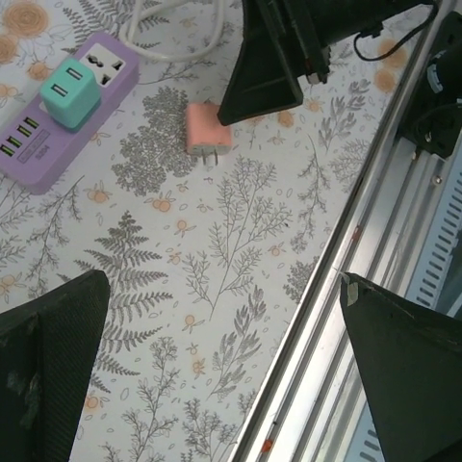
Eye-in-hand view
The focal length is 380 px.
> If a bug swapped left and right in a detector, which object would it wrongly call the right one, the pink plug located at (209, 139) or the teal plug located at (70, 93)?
the teal plug
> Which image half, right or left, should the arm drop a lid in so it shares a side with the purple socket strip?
left
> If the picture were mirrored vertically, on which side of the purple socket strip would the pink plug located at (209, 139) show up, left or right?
right
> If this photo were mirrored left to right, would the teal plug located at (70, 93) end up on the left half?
no
